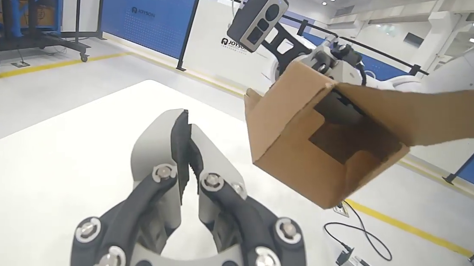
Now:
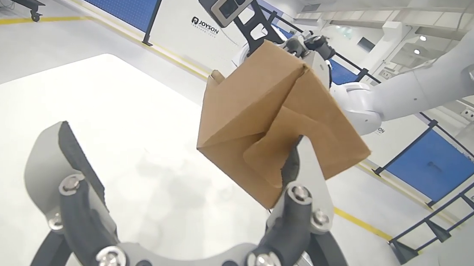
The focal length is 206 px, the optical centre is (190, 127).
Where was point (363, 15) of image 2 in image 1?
[405, 9]
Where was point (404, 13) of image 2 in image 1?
[450, 1]
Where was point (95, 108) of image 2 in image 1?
[141, 127]
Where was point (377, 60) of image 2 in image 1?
[429, 55]
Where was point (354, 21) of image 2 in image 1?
[396, 18]
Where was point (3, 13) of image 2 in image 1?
[57, 58]
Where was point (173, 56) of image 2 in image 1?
[206, 77]
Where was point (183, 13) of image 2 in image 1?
[212, 36]
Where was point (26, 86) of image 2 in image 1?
[85, 112]
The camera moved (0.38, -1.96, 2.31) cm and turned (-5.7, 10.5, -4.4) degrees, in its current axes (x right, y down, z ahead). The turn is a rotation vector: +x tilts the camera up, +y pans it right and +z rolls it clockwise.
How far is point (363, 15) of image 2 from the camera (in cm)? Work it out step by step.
Same point in image 1: (405, 9)
Lens distortion: too large to triangulate
Depth by eye ≈ 479.6 cm
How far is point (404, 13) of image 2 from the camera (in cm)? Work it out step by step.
Same point in image 1: (450, 1)
Lens distortion: too large to triangulate
Depth by eye ≈ 407.7 cm
